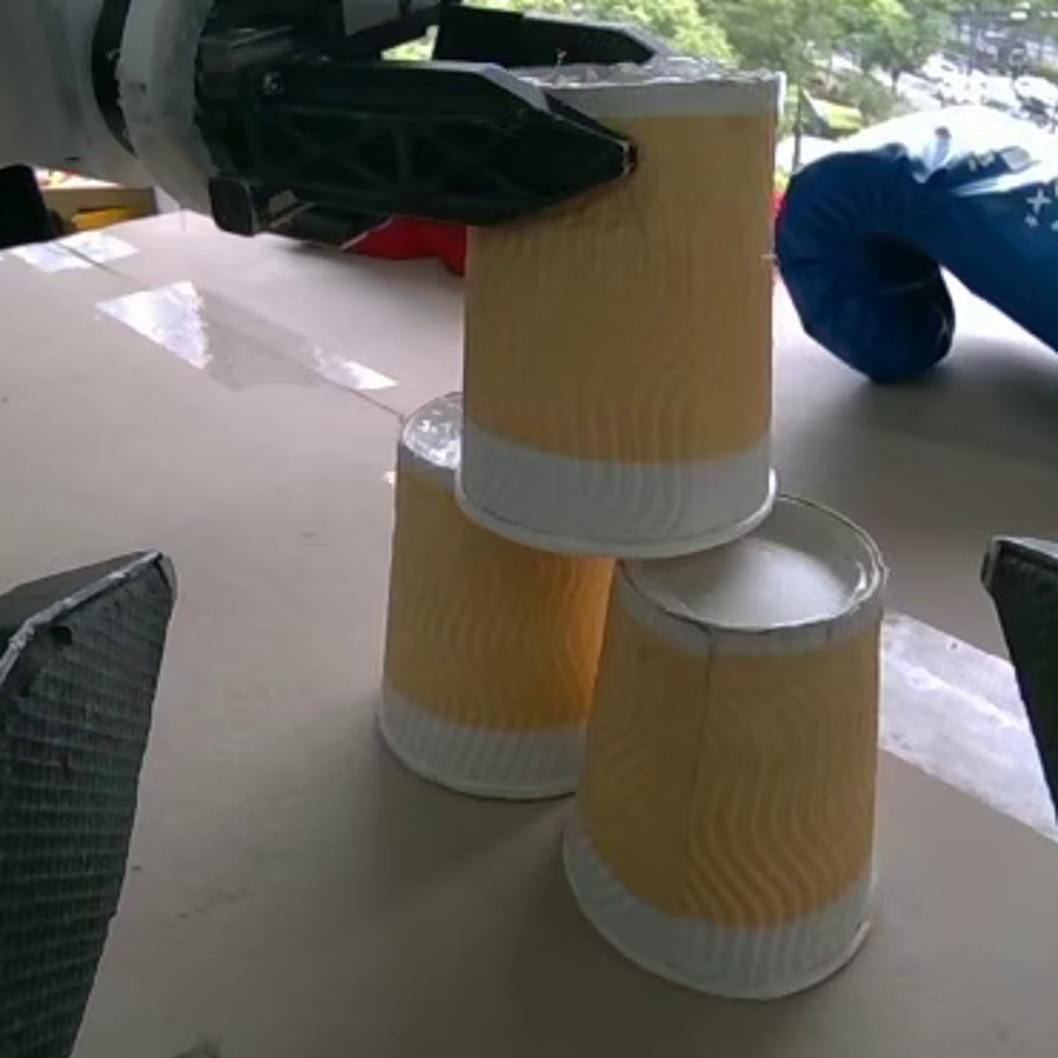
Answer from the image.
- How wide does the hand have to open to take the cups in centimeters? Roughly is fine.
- about 6 cm
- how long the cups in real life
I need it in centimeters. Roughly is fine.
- about 9 cm
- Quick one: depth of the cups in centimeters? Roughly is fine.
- about 22 cm
